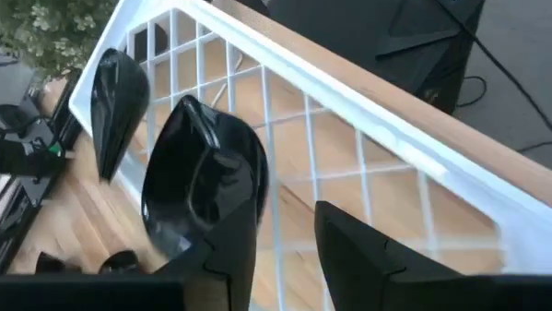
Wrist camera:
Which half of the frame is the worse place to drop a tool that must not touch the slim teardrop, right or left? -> Left.
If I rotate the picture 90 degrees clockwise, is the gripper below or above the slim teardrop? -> Below.
